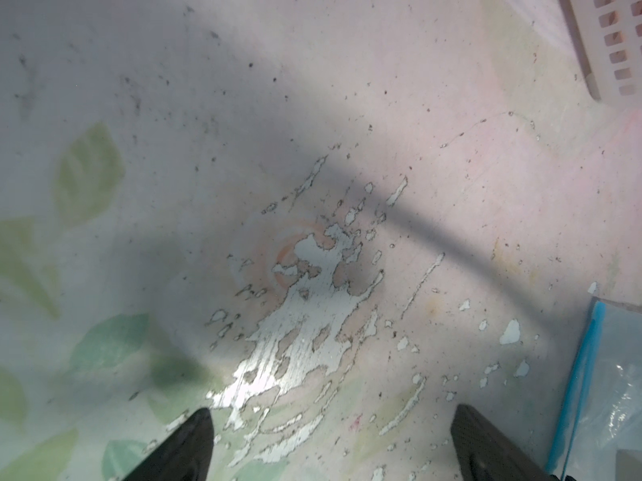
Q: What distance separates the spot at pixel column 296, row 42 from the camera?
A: 111 mm
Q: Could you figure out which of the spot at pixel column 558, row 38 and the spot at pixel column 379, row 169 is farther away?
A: The spot at pixel column 558, row 38
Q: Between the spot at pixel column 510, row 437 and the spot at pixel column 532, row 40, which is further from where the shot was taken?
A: The spot at pixel column 510, row 437
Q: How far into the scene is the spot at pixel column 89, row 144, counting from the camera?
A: 92 mm
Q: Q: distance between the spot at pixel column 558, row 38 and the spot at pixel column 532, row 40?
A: 24 mm
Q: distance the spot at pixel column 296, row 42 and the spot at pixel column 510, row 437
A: 279 mm
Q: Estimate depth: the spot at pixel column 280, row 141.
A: 112 mm
